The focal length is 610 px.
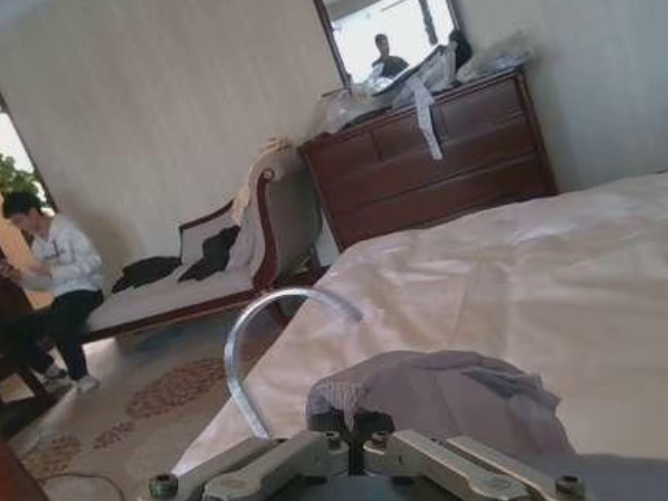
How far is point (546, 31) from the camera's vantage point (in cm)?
320.6

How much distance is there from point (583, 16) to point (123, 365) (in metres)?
3.294

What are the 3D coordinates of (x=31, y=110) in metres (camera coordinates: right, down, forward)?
(-2.144, -0.989, 4.272)

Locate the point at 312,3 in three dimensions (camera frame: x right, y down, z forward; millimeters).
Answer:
(-124, -1381, 3470)

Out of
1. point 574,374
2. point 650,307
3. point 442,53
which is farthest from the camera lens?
point 442,53

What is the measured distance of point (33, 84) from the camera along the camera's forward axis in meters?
4.193

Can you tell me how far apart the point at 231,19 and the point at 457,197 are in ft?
5.716

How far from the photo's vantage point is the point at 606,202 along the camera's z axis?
1.356 m

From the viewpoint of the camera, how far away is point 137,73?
394.1 centimetres

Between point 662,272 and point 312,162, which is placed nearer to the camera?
point 662,272

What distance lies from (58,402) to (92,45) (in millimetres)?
2290

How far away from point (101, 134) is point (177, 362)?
69.04 inches

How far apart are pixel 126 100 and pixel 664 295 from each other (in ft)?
12.455

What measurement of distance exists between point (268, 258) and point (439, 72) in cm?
126.2

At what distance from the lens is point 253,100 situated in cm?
377.6

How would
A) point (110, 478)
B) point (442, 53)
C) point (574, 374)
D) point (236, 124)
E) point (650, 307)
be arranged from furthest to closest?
point (236, 124), point (442, 53), point (110, 478), point (650, 307), point (574, 374)

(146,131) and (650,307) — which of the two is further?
(146,131)

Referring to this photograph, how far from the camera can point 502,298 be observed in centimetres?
106.7

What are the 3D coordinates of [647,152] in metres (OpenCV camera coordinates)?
(1.644, -0.511, 3.254)

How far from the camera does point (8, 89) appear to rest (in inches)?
168.04

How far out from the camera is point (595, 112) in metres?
3.264

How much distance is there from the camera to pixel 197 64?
12.480 feet

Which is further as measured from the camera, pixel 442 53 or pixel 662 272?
pixel 442 53
